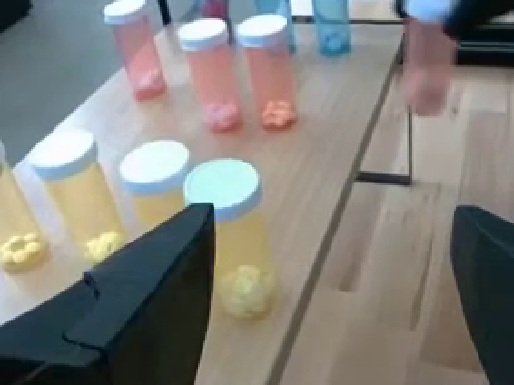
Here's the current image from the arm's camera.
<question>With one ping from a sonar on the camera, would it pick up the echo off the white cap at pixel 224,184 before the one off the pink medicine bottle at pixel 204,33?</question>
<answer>Yes.</answer>
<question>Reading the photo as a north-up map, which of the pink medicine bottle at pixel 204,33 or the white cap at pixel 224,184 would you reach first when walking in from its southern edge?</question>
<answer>The white cap.</answer>
